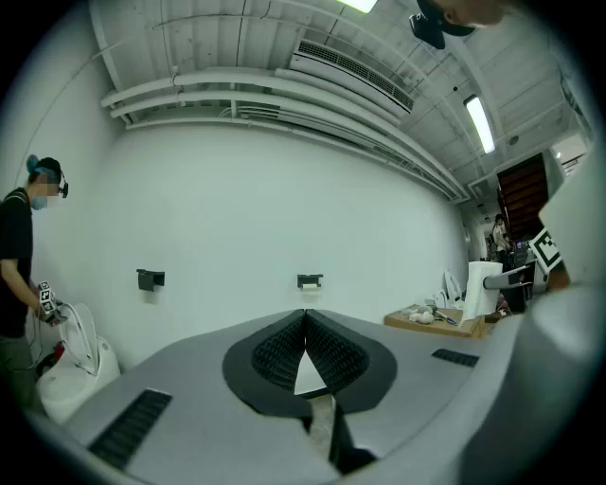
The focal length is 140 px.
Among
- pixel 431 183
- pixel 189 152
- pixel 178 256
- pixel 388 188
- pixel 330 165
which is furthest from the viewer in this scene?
pixel 431 183

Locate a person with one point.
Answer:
(18, 275)

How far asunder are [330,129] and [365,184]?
0.752 m

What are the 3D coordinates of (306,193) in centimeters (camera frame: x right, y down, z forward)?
(2.2, -42.1, 124.6)

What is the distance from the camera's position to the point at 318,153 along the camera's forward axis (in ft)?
4.563

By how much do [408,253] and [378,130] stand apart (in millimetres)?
1565

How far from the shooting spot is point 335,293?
1160 millimetres

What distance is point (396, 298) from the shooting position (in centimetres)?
138.3

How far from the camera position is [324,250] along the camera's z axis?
119.5 centimetres

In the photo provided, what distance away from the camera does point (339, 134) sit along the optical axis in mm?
1431

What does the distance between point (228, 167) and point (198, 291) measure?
1.018m

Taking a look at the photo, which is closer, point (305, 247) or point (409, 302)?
point (305, 247)

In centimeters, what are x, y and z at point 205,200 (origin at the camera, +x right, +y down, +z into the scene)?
(-76.2, -31.3, 96.4)

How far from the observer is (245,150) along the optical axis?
114.1 cm

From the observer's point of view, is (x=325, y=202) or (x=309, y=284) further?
(x=325, y=202)

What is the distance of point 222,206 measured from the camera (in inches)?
39.33

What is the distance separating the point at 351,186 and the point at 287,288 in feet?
3.986

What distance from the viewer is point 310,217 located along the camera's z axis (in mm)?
1211
